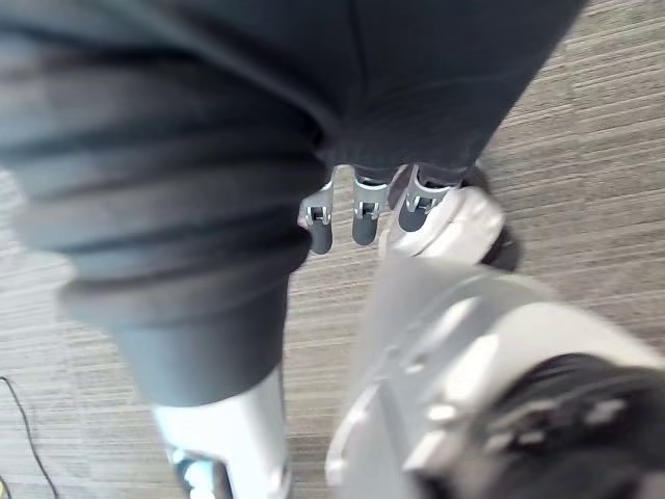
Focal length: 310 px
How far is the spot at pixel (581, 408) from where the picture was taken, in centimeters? 10.7 cm
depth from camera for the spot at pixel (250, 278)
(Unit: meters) 0.061 m
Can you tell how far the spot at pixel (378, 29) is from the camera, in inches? 2.1 in
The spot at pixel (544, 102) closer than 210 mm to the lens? No
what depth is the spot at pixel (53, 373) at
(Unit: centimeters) 85.2 cm
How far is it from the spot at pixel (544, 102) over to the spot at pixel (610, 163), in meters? 0.129 m
